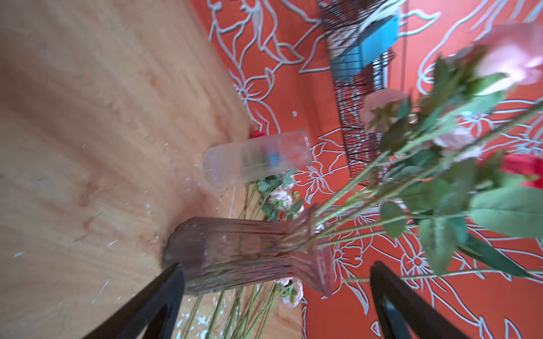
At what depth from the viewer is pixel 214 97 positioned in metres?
0.449

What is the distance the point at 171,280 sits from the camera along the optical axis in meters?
0.087

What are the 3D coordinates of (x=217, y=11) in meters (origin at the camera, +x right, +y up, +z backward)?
(-0.144, 0.345, -0.463)

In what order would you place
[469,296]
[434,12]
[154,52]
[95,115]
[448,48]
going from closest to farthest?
[95,115], [154,52], [434,12], [448,48], [469,296]

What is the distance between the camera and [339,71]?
0.389 metres

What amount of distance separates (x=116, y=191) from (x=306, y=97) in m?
0.519

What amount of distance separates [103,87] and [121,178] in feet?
0.350

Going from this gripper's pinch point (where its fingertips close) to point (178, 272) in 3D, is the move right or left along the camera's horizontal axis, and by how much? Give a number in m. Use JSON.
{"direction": "left", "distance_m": 0.047}

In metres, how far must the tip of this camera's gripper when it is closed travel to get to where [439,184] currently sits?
0.189

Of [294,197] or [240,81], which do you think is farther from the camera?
[294,197]

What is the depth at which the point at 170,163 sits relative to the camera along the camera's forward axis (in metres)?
0.303

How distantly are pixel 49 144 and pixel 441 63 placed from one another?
1.370 ft

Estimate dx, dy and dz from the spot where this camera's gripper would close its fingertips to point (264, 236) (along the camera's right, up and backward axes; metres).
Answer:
(-0.013, -0.035, -0.143)

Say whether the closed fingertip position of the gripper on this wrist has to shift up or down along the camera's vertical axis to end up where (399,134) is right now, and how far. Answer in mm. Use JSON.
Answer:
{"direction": "up", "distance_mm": 80}

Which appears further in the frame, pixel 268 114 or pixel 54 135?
pixel 268 114

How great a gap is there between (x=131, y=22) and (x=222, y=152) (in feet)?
0.746

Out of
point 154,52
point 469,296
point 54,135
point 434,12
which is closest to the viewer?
point 54,135

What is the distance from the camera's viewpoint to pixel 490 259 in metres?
0.205

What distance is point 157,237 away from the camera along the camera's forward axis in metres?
0.261

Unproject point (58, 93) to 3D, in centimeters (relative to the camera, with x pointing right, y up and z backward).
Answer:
(-22.2, 6.6, -19.4)

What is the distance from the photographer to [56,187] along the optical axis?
0.180m

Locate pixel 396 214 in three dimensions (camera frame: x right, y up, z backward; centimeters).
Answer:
(13.5, -5.4, -21.4)

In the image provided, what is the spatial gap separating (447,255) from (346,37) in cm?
34.3

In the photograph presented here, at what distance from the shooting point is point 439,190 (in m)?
0.188

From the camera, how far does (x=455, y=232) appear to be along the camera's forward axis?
193mm

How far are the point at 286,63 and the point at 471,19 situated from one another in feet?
1.386
